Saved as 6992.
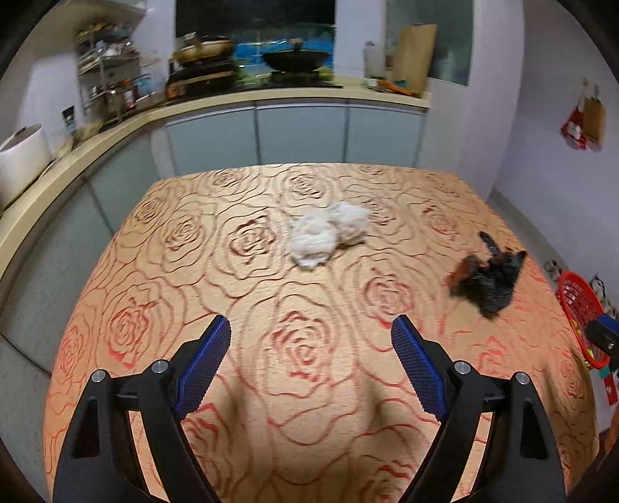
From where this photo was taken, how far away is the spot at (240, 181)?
About 0.375 meters
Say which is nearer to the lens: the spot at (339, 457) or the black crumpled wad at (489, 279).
The spot at (339, 457)
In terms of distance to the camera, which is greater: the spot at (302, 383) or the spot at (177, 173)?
The spot at (177, 173)
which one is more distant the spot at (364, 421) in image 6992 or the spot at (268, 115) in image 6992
The spot at (268, 115) in image 6992
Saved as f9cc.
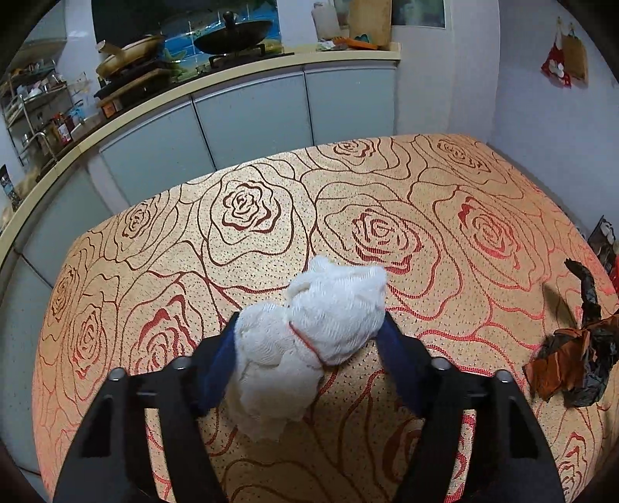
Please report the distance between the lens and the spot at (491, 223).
About 0.160 meters
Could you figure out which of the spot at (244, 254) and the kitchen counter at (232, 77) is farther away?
The kitchen counter at (232, 77)
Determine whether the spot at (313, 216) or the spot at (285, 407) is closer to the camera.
The spot at (285, 407)
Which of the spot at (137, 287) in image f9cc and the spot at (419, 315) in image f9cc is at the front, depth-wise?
The spot at (419, 315) in image f9cc
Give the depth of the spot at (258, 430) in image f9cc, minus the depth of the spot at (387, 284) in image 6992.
-0.137 meters
